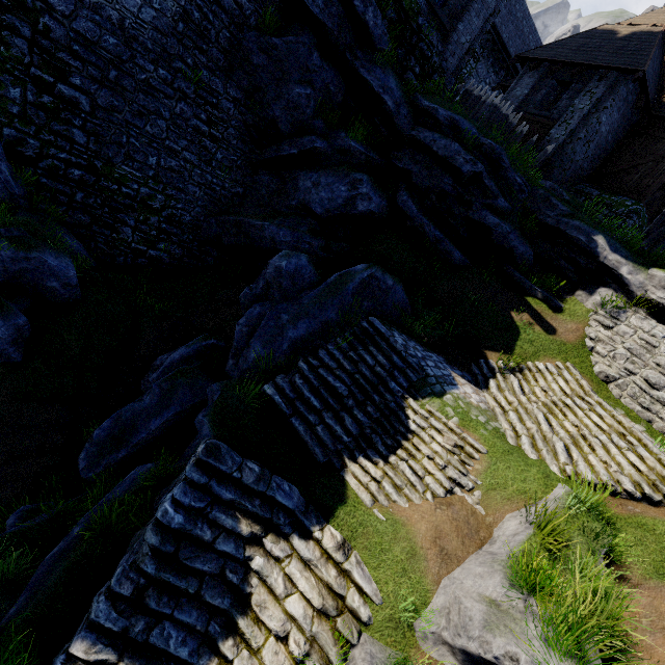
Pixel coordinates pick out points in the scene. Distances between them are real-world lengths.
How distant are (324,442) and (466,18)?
16.8 metres

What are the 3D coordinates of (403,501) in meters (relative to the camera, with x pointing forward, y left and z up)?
(6.67, -1.43, -3.39)

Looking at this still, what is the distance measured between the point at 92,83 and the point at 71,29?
1.18m

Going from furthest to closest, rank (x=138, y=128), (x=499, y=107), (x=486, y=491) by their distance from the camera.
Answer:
(x=499, y=107)
(x=138, y=128)
(x=486, y=491)

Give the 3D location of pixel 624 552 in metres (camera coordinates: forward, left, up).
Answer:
(5.54, -4.88, -3.66)

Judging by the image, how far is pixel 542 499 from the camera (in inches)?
259

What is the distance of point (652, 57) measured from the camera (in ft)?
48.3

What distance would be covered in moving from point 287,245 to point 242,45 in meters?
6.41

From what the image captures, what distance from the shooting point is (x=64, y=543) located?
5.89m

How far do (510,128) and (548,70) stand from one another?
7.01 meters

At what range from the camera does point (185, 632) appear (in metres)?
4.89

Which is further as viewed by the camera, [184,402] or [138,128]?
[138,128]

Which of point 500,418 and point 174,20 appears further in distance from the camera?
point 174,20

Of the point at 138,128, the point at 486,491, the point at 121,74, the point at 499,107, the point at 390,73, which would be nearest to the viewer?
the point at 486,491

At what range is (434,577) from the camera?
566 centimetres

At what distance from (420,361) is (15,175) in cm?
1281

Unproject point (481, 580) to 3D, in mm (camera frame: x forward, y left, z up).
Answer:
(5355, -2402, -3991)

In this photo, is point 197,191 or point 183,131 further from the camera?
point 197,191

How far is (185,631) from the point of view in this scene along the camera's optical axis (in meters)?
4.89

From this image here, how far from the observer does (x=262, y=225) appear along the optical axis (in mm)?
12125

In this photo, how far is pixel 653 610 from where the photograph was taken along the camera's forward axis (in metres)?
5.43

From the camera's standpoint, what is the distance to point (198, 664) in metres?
4.77

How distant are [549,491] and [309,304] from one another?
22.8 ft
